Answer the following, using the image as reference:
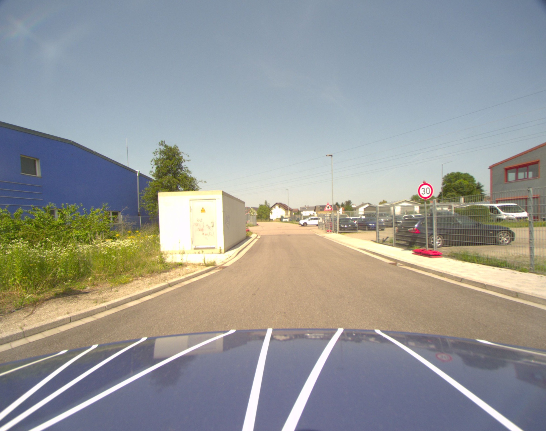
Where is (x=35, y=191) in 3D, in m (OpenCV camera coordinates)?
(-15.06, -1.49, 13.16)

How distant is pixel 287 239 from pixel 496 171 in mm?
25560

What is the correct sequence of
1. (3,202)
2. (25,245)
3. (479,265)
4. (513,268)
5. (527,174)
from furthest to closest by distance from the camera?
(527,174) > (3,202) > (25,245) > (479,265) > (513,268)

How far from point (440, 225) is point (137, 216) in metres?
25.3

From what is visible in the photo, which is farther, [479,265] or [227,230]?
[227,230]

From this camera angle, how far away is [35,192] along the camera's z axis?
1316cm

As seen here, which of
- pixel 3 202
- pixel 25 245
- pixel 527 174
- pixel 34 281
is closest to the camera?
pixel 34 281

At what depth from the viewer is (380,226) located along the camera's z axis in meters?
11.6

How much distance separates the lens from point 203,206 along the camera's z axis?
9.49m

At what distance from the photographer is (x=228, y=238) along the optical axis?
10.4 meters

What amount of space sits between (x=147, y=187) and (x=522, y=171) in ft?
139

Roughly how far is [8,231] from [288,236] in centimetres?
1668

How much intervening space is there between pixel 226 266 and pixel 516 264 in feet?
30.5

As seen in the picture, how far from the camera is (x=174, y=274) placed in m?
6.64

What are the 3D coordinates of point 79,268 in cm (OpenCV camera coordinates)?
(-546, 150, 577)

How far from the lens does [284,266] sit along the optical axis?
777 cm

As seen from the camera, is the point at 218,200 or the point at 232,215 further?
the point at 232,215

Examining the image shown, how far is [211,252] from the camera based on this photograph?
947cm

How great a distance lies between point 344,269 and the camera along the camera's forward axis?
6.99 meters

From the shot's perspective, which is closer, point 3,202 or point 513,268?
point 513,268

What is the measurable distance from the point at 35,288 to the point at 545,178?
33806mm

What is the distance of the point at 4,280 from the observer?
4420mm

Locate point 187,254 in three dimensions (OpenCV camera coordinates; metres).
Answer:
(-3.94, 1.82, 9.49)
